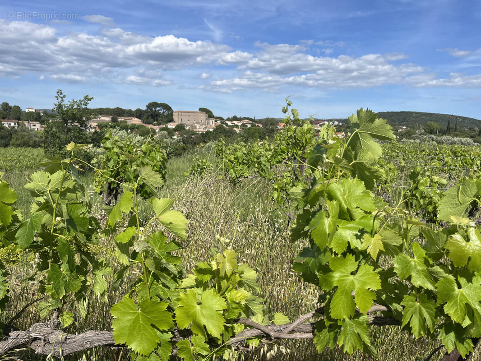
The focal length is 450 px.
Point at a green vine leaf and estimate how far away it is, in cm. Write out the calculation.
Location: (350, 286)
Edges: (349, 254), (349, 317)
Size in pixels = 317 - 254 = 63 px
Real size ≈ 14.0 cm
Distance = focal length × real size / size in pixels = 450 × 14.0 / 63 = 100.0 cm
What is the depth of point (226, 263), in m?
1.00
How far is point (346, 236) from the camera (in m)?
1.00
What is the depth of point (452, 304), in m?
1.00
